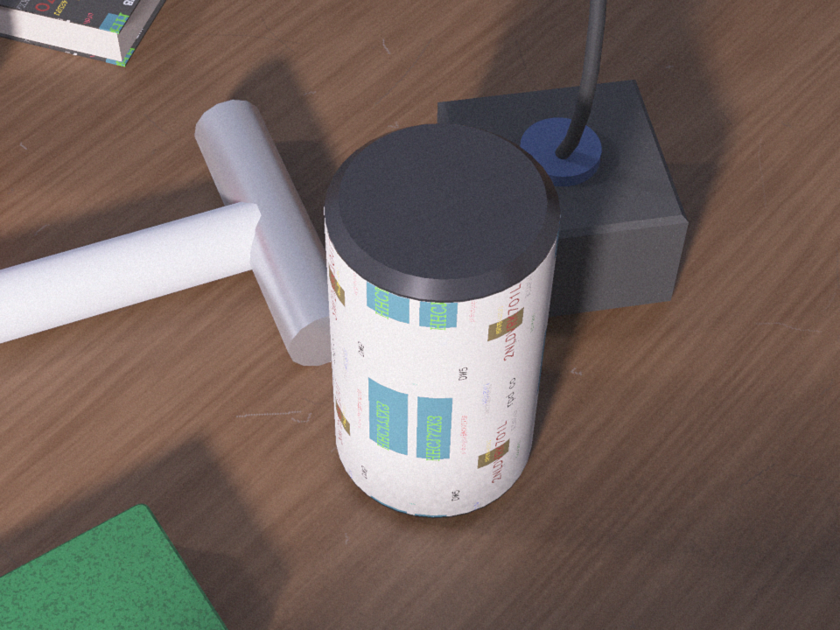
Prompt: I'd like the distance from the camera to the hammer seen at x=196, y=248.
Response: around 55.3 cm

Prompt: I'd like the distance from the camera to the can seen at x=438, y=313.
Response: around 42.3 cm

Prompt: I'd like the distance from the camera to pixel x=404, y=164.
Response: around 44.4 cm

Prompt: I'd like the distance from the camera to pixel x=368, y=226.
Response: around 42.9 cm

